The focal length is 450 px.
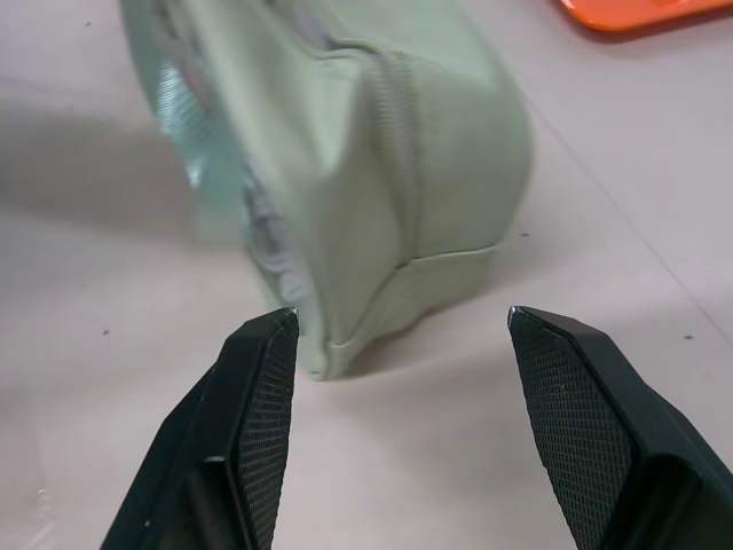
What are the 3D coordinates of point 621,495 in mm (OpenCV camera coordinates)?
(36, 31, 62)

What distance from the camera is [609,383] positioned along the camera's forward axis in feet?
0.224

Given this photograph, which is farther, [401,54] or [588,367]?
[401,54]

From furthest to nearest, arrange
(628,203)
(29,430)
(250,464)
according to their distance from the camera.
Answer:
(628,203), (29,430), (250,464)

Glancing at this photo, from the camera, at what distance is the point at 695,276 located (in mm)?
261

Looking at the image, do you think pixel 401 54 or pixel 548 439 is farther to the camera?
pixel 401 54

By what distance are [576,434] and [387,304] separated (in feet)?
0.432

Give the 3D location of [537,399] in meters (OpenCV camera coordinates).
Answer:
(0.035, 0.025, 0.089)

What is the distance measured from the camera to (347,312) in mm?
170

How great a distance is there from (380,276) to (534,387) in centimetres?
9.2

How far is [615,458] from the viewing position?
0.207 ft

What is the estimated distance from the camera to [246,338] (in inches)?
3.12

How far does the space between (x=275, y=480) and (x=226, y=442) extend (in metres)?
0.020

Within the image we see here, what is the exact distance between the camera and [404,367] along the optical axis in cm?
23.0

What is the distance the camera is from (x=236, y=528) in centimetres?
6.4

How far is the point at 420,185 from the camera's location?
0.518 ft

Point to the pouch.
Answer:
(389, 149)

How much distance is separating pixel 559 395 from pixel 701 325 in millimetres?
228
